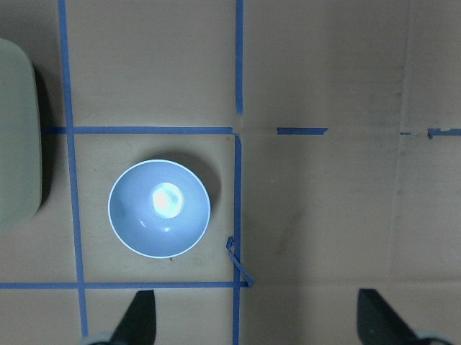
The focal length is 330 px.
remaining TCP advance to the blue bowl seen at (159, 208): 13.0 inches.
